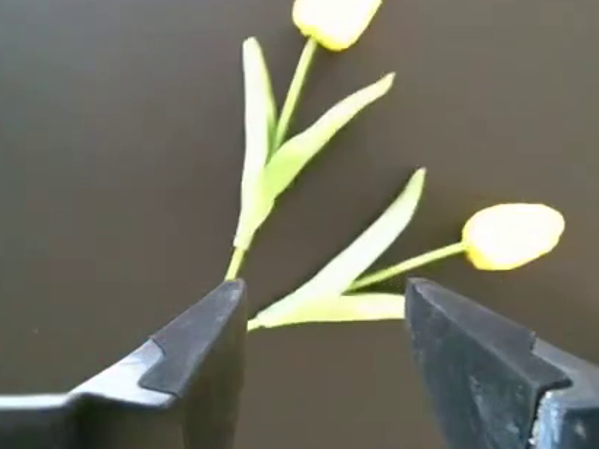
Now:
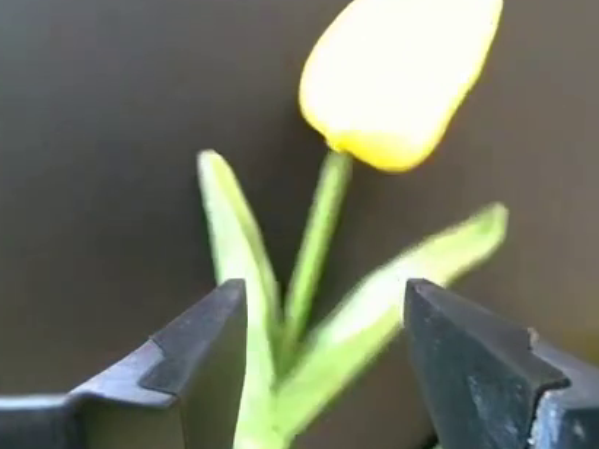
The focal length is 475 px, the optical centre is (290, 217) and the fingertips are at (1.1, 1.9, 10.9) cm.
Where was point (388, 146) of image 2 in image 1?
[334, 35]
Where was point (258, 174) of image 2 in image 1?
[271, 51]
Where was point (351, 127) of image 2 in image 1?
[315, 24]
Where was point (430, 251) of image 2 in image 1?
[354, 97]
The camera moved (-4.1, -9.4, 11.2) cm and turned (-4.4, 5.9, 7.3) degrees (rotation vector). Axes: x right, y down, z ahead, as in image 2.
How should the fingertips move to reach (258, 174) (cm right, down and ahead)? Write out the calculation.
Match in image 1: (271, 51)
Lens distortion: small
With the camera's turn undone = (271, 51) rotated by (4.4, -5.9, -7.3) degrees = (196, 14)
Disparity in y = 14 − 174 = -160 px
Pixels from centre = 14 − 217 = -203 px
Depth = (focal length × move down − pixels from centre × move ahead) / disparity = (475 × (-9.4) − (-203) × 11.2) / (-160) = (-4465 − (-2273.6)) / (-160) = -2191.4 / (-160) = 13.7 cm
Right of the camera = (x − centre x) × depth / focal length = (258 − 290) × 13.7 / 475 = -0.9 cm
Down from the camera = (y − centre y) × depth / focal length = (174 − 217) × 13.7 / 475 = -1.2 cm
From the fingertips = (right, down, depth) − fingertips = (-0.9, -1.2, 13.7) − (1.1, 1.9, 10.9) = (-2.0, -3.1, 2.8) cm
Would the fingertips close on that exact spot? no
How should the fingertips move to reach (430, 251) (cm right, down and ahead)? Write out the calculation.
Match in image 1: (354, 97)
Lens distortion: small
With the camera's turn undone = (354, 97) rotated by (4.4, -5.9, -7.3) degrees = (287, 54)
Disparity in y = 54 − 251 = -197 px
Pixels from centre = 54 − 217 = -163 px
Depth = (focal length × move down − pixels from centre × move ahead) / disparity = (475 × (-9.4) − (-163) × 11.2) / (-197) = (-4465 − (-1825.6)) / (-197) = -2639.4 / (-197) = 13.4 cm
Right of the camera = (x − centre x) × depth / focal length = (430 − 290) × 13.4 / 475 = 3.9 cm
Down from the camera = (y − centre y) × depth / focal length = (251 − 217) × 13.4 / 475 = 1.0 cm
From the fingertips = (right, down, depth) − fingertips = (3.9, 1.0, 13.4) − (1.1, 1.9, 10.9) = (2.8, -0.9, 2.5) cm
Would the fingertips close on that exact spot? no
